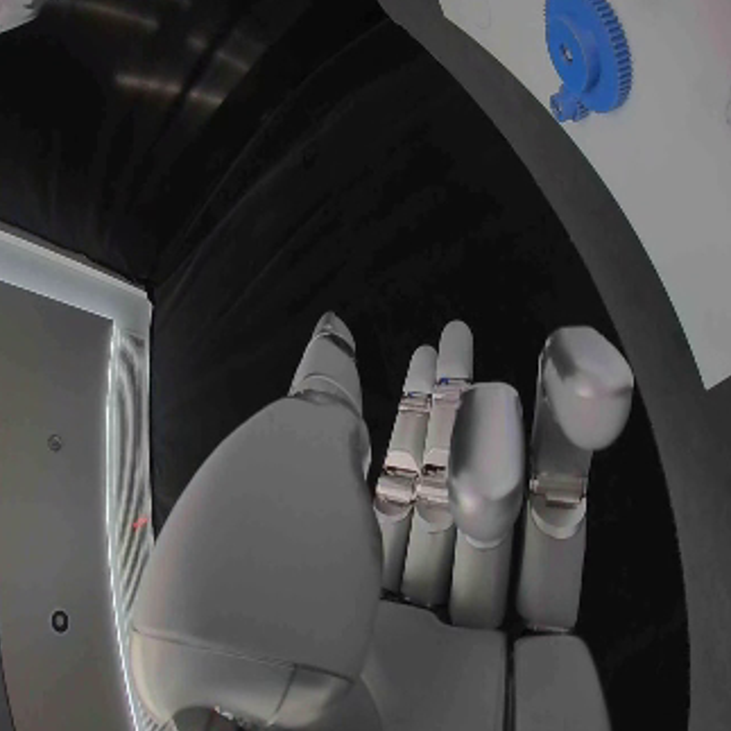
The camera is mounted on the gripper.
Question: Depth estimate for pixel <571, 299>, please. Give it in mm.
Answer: About 449 millimeters.

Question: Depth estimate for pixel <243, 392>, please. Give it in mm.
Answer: About 879 millimeters.

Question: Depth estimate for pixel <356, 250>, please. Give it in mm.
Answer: About 698 millimeters.

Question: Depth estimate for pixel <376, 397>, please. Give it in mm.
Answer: About 611 millimeters.

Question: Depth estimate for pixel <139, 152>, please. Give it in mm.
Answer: About 977 millimeters.

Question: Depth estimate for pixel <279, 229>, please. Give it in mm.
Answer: About 887 millimeters.

